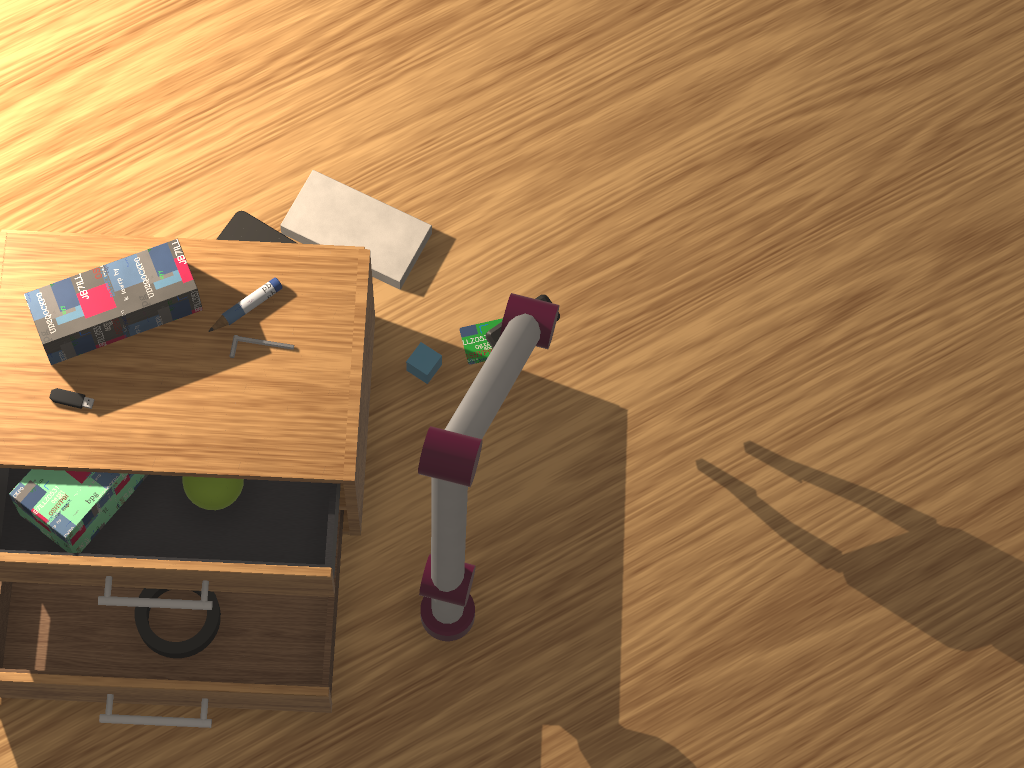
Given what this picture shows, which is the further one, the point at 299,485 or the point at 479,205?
the point at 479,205

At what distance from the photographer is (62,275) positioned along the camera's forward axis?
124.41 inches

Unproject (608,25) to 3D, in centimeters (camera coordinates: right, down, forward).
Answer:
(13.4, -49.9, 355.2)

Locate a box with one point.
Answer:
(114, 301)

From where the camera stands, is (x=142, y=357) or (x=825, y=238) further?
(x=825, y=238)

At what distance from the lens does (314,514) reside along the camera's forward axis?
316.6 cm

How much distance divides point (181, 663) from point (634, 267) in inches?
31.56

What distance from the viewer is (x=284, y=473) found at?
307.6cm

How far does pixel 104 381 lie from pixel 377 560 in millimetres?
429

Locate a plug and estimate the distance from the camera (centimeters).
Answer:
[71, 398], 309.4 centimeters

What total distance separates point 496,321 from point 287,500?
40.9cm

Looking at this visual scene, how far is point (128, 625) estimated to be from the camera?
10.560 ft

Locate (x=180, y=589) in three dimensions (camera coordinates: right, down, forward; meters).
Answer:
(-0.407, 0.252, 3.127)

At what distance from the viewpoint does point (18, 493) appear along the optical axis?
307.7 centimetres

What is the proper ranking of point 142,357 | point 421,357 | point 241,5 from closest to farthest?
point 142,357 < point 421,357 < point 241,5

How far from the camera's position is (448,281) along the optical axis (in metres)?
3.41

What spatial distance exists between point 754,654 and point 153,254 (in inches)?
35.76

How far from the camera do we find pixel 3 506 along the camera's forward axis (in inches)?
124.09

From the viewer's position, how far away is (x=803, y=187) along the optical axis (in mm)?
3471
